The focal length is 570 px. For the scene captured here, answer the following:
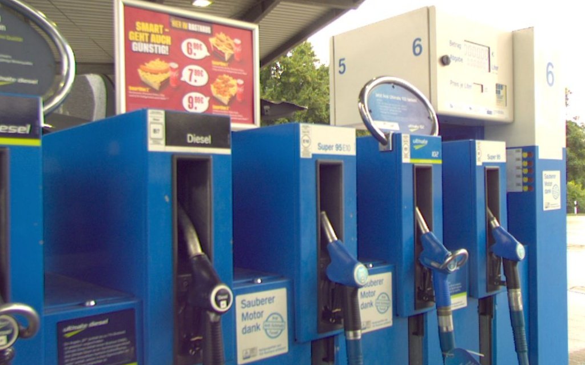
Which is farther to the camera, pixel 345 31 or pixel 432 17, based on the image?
pixel 345 31

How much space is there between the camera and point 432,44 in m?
1.98

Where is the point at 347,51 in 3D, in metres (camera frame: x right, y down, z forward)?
(0.22, -0.49, 2.21)

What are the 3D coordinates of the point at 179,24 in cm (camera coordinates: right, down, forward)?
(-27, -36, 137)

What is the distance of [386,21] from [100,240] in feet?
4.75

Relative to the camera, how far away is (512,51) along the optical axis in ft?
7.13

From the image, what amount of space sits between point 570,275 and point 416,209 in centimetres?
892

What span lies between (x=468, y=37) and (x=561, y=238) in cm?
1909

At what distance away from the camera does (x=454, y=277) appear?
9975mm

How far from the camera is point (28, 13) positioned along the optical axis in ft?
3.44

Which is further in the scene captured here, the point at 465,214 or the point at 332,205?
the point at 465,214

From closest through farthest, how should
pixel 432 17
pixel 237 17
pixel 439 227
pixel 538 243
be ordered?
pixel 237 17 → pixel 432 17 → pixel 538 243 → pixel 439 227

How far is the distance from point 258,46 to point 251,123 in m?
0.26

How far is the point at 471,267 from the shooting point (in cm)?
1131

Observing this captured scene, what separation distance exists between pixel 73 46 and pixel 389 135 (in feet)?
3.11

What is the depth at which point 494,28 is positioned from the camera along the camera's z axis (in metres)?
1.83

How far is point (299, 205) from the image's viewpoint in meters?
2.13

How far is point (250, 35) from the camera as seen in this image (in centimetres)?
152

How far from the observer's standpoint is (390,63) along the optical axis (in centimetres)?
202

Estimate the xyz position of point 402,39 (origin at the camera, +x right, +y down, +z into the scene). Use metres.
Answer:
(0.38, -0.48, 1.98)

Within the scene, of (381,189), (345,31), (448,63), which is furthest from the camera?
(345,31)

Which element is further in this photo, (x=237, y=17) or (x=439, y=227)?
(x=439, y=227)

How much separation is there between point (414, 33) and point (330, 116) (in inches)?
22.2
